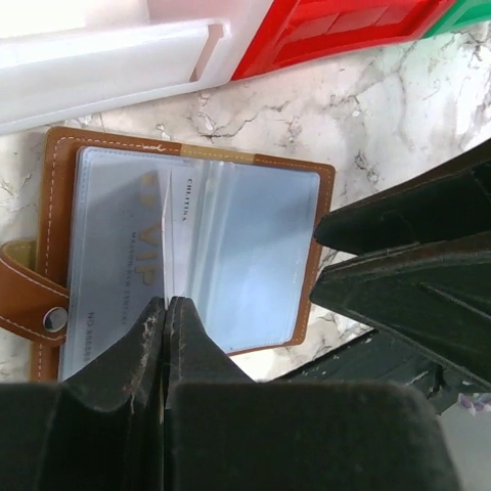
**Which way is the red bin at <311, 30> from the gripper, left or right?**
right

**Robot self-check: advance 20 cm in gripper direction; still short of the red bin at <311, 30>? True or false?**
False

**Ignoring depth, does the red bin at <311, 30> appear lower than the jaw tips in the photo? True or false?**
False

